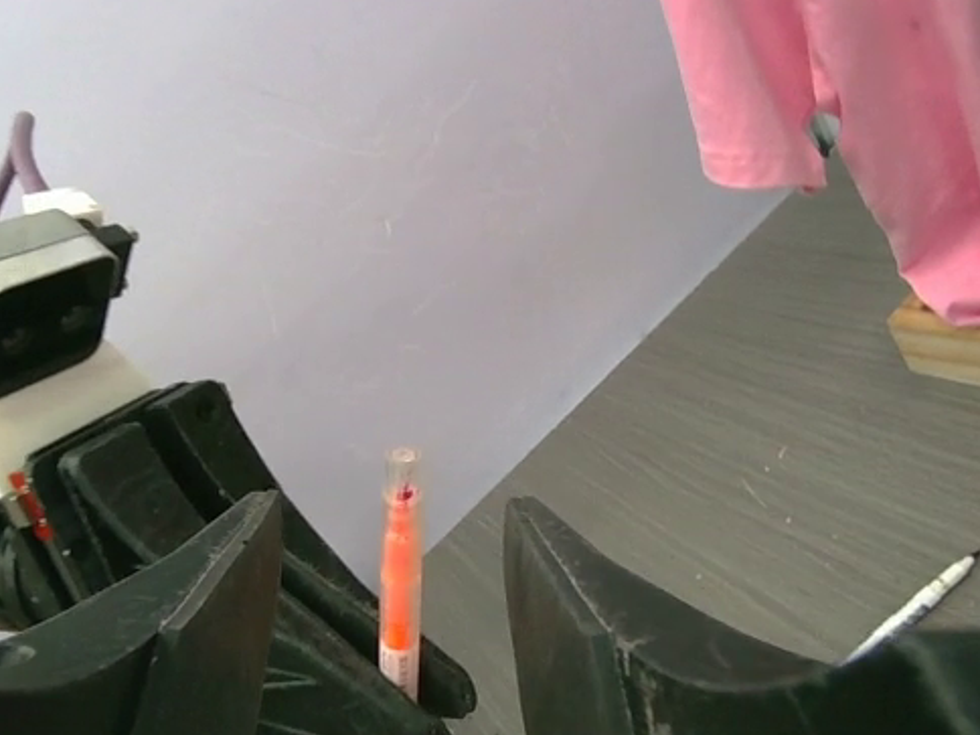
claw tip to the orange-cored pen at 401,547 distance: 3 cm
